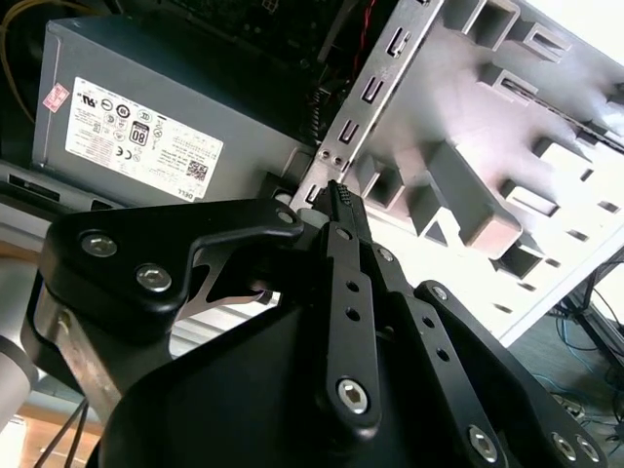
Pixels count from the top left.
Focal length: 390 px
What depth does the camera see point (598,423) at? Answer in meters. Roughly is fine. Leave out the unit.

1.95

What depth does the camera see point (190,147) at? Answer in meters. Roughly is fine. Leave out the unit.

0.21

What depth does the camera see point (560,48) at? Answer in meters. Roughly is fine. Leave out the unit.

0.29

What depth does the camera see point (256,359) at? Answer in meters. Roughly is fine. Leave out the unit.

0.07

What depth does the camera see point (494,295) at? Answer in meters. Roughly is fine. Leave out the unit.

0.46

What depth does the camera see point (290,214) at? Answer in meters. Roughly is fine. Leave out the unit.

0.12

